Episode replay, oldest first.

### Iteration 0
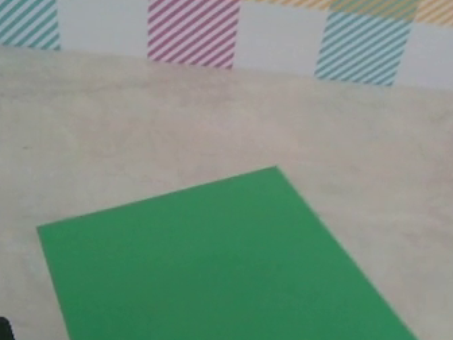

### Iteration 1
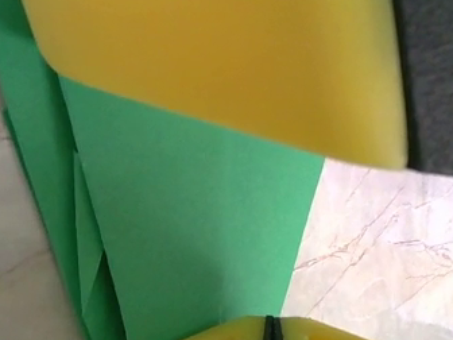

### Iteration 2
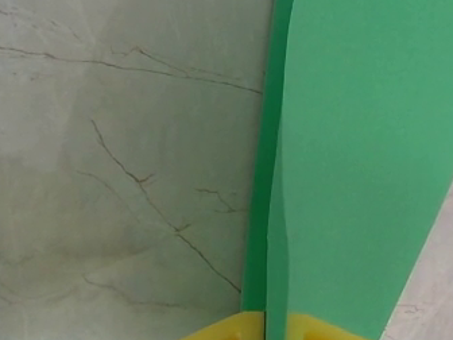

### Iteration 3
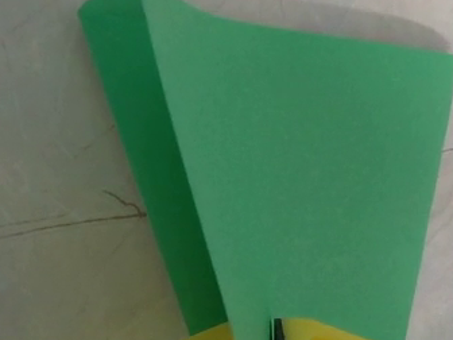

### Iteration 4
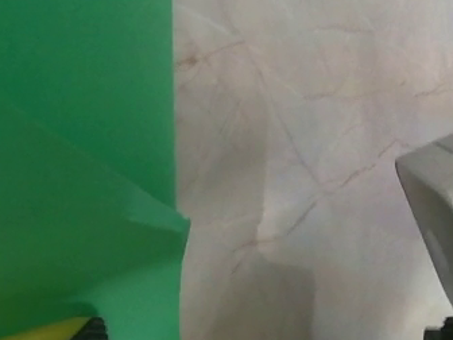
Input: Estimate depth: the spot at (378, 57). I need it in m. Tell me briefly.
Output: I'd estimate 0.145 meters.
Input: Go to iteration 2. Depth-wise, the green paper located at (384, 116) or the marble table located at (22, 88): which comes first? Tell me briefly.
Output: The closer one is the marble table.
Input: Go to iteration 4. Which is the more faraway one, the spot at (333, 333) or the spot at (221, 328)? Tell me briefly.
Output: I'd go with the spot at (333, 333).
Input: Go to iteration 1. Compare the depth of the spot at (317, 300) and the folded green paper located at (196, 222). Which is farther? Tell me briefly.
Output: The spot at (317, 300) is farther.
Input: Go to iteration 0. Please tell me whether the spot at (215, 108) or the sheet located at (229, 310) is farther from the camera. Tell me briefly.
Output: The spot at (215, 108).
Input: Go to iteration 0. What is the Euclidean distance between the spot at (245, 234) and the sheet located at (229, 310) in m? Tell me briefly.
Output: Roughly 0.065 meters.
